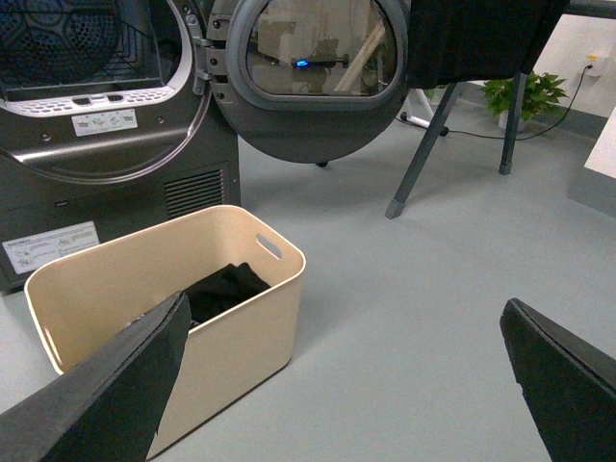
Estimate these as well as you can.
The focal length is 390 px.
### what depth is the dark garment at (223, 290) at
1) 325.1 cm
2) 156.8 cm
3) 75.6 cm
3

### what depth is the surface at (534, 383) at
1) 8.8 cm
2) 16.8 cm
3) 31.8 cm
1

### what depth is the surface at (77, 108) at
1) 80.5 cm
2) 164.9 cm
1

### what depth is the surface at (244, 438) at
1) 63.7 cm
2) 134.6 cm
1

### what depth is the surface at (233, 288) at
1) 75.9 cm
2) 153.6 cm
1

